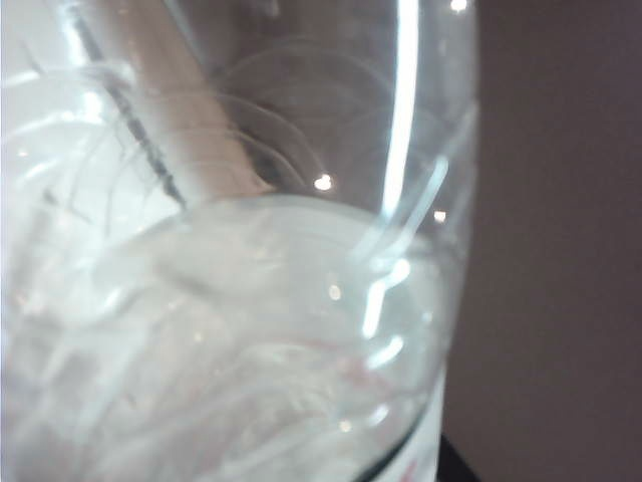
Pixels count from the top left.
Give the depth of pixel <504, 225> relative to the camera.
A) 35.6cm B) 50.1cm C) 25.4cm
A) 35.6cm
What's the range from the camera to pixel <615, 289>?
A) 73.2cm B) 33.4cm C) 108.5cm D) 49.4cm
B) 33.4cm
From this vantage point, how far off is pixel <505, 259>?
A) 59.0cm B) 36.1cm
B) 36.1cm
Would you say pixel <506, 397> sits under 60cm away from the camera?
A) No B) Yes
B) Yes
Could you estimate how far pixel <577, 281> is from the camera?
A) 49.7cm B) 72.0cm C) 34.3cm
C) 34.3cm
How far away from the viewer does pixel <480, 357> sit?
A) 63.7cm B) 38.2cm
B) 38.2cm
